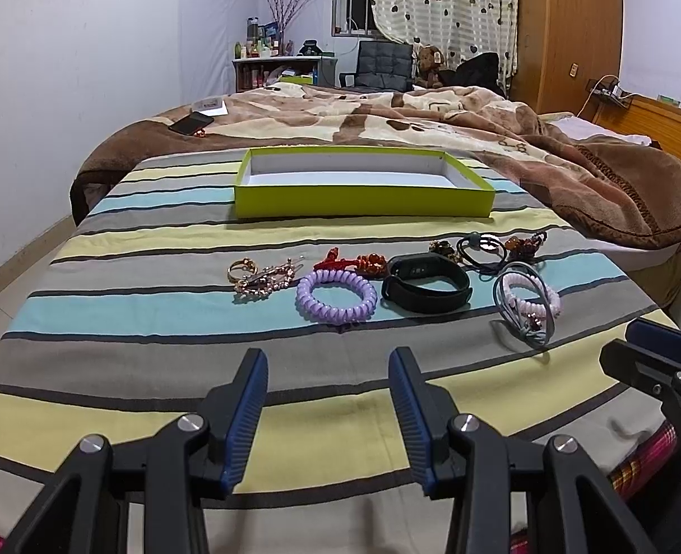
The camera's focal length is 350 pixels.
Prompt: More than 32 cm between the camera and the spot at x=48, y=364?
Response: no

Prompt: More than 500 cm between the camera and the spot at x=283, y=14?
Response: no

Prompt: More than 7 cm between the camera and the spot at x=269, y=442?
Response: yes

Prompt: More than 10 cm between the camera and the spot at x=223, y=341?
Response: yes

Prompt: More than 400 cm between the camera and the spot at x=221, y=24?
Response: no

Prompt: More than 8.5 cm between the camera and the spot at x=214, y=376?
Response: yes

